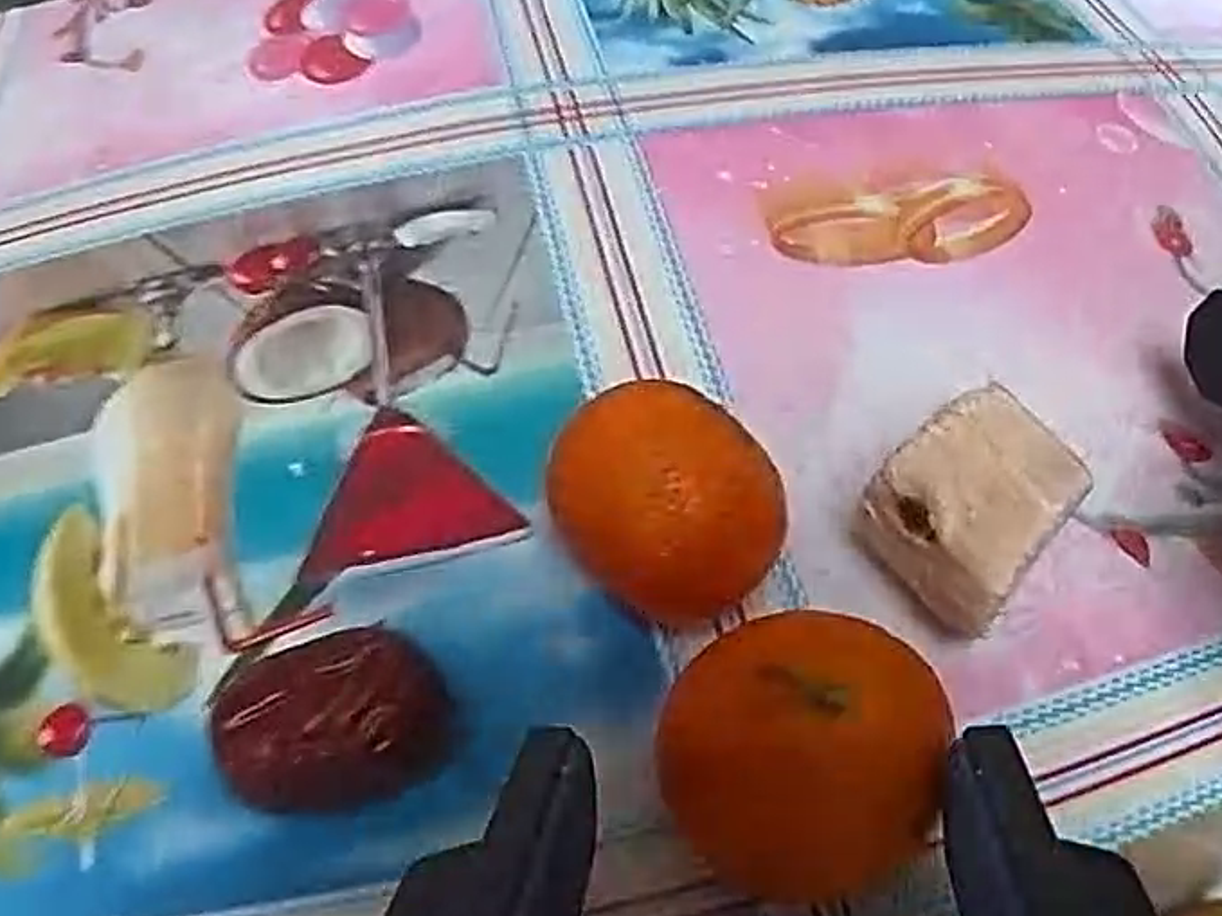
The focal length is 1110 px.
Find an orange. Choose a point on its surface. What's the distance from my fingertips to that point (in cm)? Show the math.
Where the fingertips would meet: at (767, 757), depth ≈ 13.1 cm
Orange: at (799, 736), depth ≈ 11.7 cm
Ahead = object depth − fingertip depth = 11.7 − 13.1 = -1.4 cm
Right of the fingertips ≈ 0.3 cm
Down from the fingertips ≈ -0.6 cm
Straight-line distance = √(ahead² + right² + down²) = √((-1.4)² + 0.3² + (-0.6)²) = 1.6 cm
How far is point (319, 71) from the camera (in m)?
0.216
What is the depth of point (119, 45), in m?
0.220
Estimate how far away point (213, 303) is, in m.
0.177
